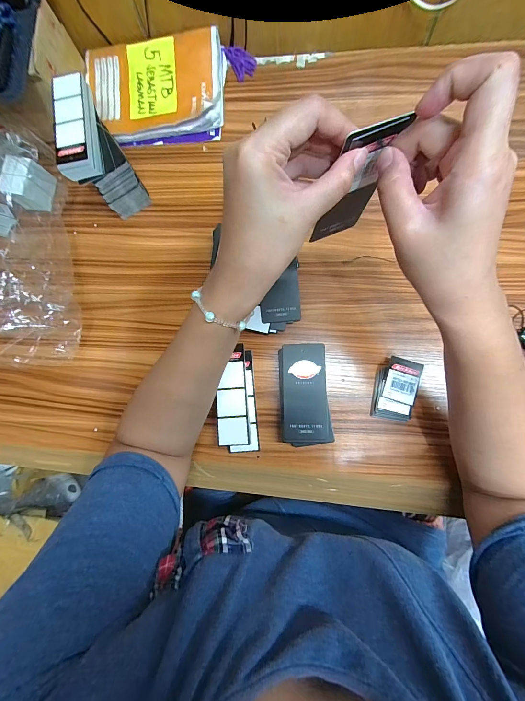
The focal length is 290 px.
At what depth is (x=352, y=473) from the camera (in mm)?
340

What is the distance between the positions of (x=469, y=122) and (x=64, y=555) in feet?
1.067

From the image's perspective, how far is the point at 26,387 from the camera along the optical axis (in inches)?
15.39

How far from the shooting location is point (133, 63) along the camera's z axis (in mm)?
430

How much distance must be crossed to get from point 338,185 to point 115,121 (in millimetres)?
432

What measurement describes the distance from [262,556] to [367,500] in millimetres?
165

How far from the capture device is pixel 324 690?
0.160 meters

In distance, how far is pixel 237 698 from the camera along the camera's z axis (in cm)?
14.0

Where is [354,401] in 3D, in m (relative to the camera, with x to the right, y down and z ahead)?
(0.110, 0.061, 0.353)

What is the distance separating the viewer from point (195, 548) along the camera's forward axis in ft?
0.725

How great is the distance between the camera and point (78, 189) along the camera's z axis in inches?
17.13

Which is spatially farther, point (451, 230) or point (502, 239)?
point (502, 239)

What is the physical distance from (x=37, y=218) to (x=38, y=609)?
36.9 centimetres

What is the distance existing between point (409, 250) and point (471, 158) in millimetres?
48

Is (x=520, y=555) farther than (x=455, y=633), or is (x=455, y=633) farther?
(x=520, y=555)

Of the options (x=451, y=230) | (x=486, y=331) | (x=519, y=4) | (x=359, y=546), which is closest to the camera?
(x=451, y=230)

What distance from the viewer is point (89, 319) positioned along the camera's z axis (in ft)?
1.316

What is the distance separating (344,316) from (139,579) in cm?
32.1

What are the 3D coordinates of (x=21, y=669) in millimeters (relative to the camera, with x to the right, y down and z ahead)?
(-107, 141, 130)

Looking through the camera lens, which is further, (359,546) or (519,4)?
(519,4)

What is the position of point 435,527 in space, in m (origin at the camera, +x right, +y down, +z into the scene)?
(0.245, 0.250, 0.416)

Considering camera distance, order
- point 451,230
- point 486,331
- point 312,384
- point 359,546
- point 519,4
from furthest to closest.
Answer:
point 519,4 → point 312,384 → point 359,546 → point 486,331 → point 451,230

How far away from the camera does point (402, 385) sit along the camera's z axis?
33.7 cm
